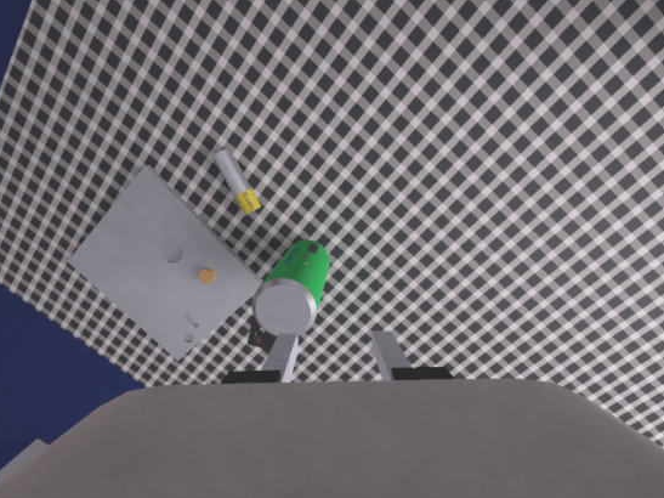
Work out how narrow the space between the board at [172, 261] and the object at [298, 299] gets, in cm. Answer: 4
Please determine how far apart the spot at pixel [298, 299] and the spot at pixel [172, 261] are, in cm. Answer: 23
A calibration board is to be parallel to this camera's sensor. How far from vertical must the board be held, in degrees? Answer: 74
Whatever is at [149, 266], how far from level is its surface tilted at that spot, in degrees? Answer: 0
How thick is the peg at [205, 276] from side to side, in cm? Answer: 2
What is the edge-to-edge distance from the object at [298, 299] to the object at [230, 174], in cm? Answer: 6
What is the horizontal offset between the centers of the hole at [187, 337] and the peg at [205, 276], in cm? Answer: 10
